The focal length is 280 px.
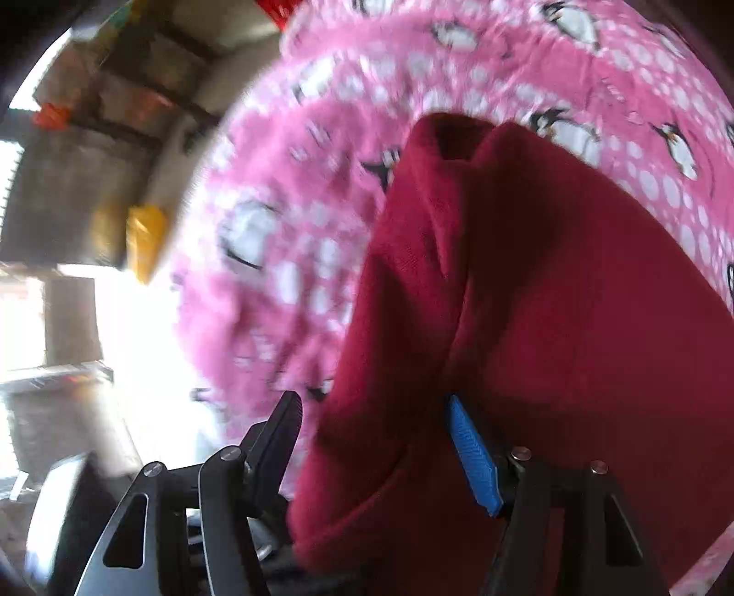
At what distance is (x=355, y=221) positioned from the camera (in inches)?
5.88

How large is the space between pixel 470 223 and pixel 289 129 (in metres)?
0.15

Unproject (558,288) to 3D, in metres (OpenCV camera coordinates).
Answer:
(0.087, -0.017, 0.107)

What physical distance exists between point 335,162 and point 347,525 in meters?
0.19

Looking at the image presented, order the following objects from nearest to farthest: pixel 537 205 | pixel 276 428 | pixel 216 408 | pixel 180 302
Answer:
pixel 276 428 < pixel 537 205 < pixel 216 408 < pixel 180 302

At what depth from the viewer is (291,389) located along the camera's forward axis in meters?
0.16

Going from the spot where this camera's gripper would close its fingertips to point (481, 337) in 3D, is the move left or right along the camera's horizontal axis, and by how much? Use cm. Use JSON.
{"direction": "right", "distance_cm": 4.5}

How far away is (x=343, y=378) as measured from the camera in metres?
0.11

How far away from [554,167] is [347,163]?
0.12 metres

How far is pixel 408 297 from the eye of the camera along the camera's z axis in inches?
4.44

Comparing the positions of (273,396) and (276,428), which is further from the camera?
(273,396)

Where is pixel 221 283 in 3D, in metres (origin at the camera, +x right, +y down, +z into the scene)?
(-0.100, -0.029, 0.173)

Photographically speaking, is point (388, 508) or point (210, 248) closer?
point (388, 508)

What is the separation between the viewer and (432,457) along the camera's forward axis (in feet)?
0.35

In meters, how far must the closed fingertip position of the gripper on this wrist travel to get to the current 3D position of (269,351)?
0.07

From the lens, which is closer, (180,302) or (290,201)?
(290,201)

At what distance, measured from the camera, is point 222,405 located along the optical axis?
0.17 metres

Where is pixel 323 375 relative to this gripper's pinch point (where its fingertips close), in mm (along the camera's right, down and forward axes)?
(-28, -7, 32)

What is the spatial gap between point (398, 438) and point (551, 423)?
2.83 inches

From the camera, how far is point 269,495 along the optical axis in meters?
0.07

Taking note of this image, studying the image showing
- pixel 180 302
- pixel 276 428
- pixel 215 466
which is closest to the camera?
pixel 215 466

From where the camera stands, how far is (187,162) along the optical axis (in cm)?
107.1

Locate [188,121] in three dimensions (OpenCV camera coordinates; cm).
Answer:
(-105.8, -120.2, 107.4)

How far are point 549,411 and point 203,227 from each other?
0.885ft

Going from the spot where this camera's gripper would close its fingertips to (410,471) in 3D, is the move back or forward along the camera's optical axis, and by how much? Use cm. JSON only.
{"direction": "back", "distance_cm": 2.4}

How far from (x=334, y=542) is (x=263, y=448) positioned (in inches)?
2.20

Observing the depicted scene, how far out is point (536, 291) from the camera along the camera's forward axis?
0.11m
